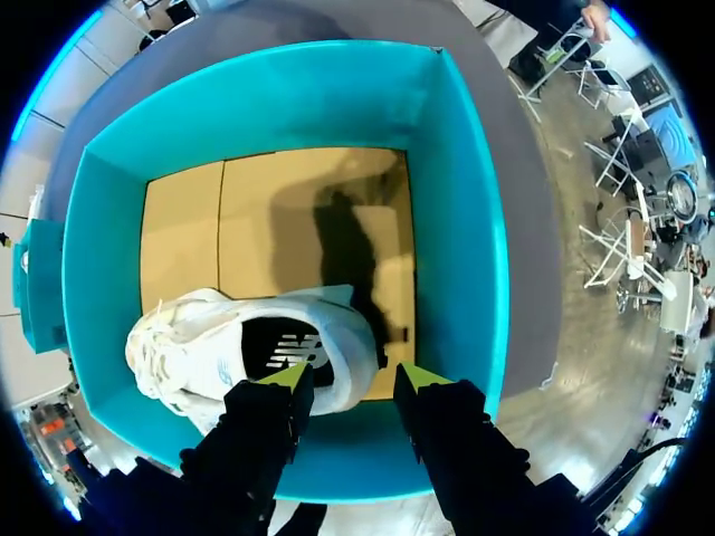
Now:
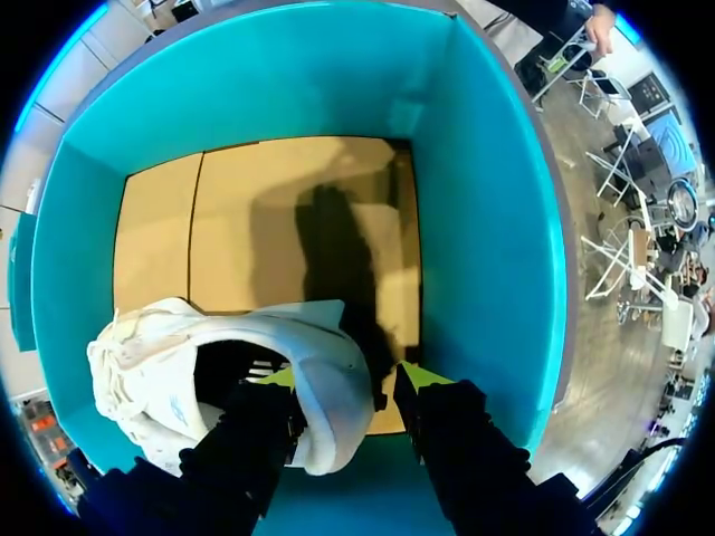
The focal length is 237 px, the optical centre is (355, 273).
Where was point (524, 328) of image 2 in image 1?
[481, 300]
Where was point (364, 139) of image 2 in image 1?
[367, 149]
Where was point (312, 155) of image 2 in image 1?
[322, 163]
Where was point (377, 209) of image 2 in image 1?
[376, 210]
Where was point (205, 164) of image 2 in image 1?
[226, 171]
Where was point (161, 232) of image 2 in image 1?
[188, 232]
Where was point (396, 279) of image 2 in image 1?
[394, 267]
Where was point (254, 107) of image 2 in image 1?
[271, 124]
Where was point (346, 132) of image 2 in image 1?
[351, 144]
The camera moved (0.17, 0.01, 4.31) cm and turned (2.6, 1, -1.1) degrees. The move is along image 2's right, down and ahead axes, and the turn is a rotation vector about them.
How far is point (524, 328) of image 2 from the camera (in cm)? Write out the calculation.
In image 1: (481, 300)
Lens distortion: too large to triangulate
Depth by eye ≈ 7.0 cm
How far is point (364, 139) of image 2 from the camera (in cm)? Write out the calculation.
In image 1: (367, 149)
Lens distortion: too large to triangulate
Depth by eye ≈ 19.5 cm
